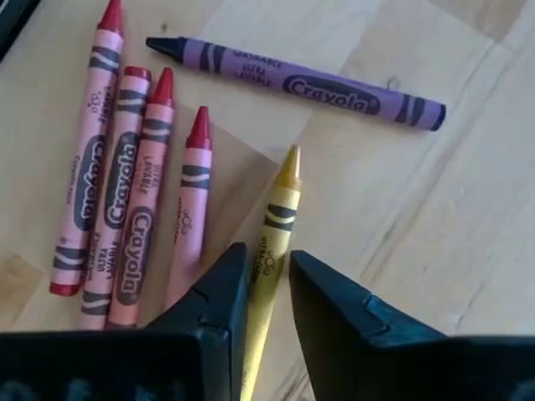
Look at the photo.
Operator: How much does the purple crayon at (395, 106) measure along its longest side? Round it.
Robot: 9 centimeters
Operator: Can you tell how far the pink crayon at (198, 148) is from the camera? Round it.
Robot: 11 centimeters
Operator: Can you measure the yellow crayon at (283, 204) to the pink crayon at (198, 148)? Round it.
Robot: 3 centimeters
